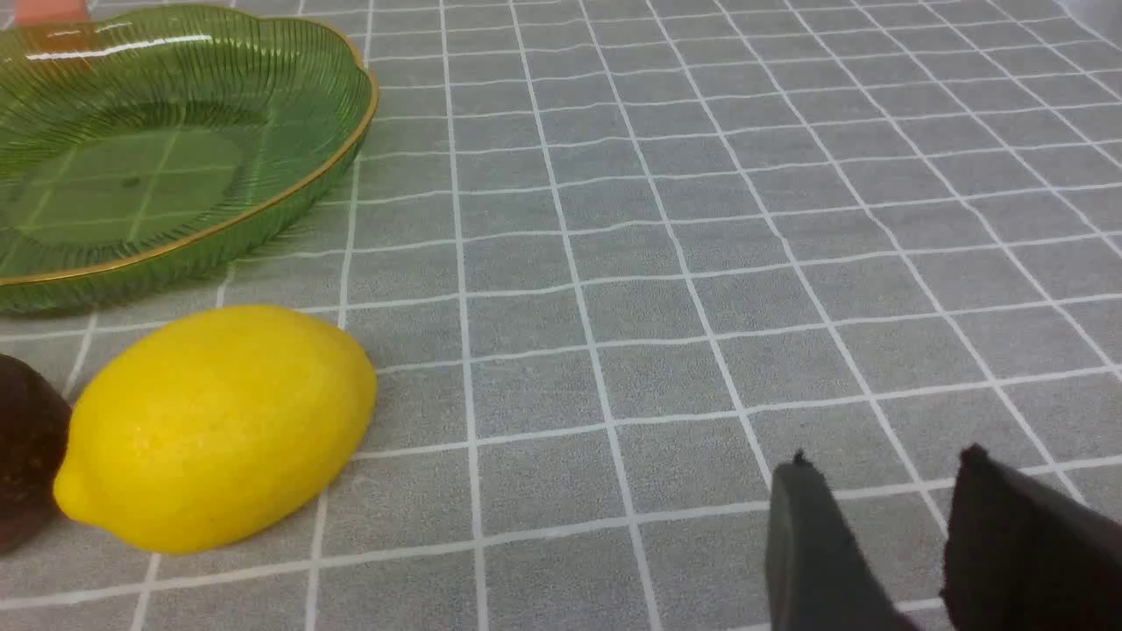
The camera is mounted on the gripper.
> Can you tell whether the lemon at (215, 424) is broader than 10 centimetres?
No.
